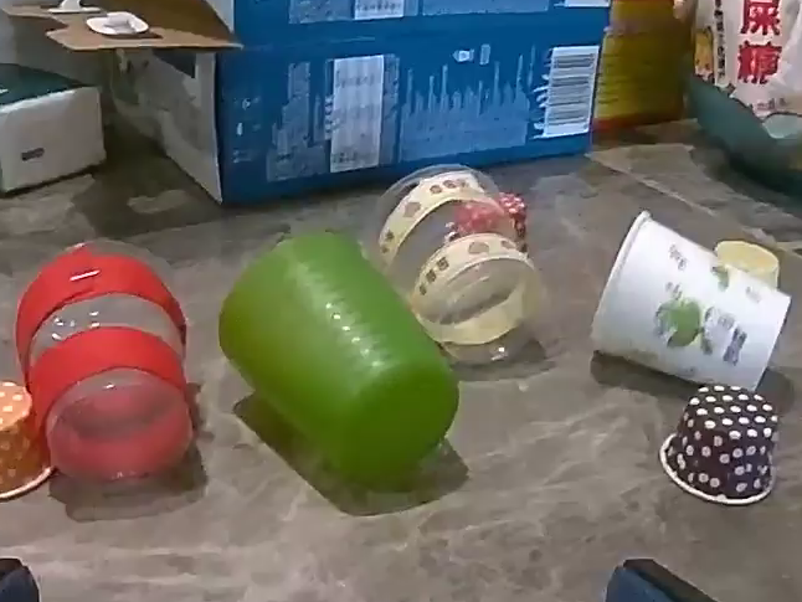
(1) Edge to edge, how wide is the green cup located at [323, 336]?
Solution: Approximately 6.0 cm.
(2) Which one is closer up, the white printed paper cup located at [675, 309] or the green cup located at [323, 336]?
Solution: The green cup.
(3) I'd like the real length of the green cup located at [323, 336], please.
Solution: Approximately 9.5 cm.
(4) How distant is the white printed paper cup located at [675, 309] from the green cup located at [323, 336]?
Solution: Approximately 16.1 cm.
